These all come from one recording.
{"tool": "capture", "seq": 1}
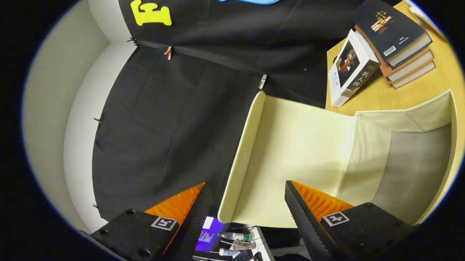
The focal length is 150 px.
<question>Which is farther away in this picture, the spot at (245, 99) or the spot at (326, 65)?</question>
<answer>the spot at (245, 99)</answer>
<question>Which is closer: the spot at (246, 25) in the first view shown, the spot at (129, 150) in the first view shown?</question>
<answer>the spot at (246, 25) in the first view shown</answer>
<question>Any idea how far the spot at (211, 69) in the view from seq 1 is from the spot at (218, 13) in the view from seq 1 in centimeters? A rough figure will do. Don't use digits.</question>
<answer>forty-nine centimetres</answer>
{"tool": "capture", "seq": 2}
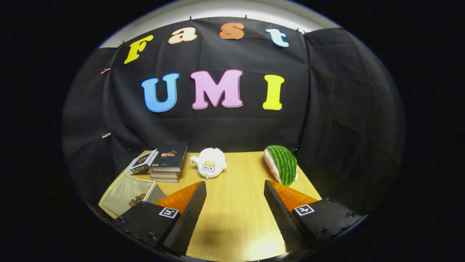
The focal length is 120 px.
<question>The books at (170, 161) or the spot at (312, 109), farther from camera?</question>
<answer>the spot at (312, 109)</answer>
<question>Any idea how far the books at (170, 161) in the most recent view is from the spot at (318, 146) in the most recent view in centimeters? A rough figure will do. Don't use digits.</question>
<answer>one hundred seven centimetres</answer>
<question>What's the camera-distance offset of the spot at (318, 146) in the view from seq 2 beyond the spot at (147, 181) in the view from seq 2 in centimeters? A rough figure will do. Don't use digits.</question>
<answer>fifty-three centimetres</answer>
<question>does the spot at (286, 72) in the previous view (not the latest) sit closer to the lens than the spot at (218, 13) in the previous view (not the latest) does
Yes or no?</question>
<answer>no</answer>
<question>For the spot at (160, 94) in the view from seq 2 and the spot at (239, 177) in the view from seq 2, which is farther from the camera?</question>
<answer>the spot at (160, 94) in the view from seq 2</answer>
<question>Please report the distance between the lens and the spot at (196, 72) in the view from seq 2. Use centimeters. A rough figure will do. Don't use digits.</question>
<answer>seventy-one centimetres</answer>
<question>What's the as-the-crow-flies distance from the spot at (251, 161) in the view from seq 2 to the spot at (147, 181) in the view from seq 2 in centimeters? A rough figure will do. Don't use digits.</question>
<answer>fifty-nine centimetres</answer>
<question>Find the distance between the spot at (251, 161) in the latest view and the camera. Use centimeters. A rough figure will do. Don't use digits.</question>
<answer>seventy-three centimetres</answer>
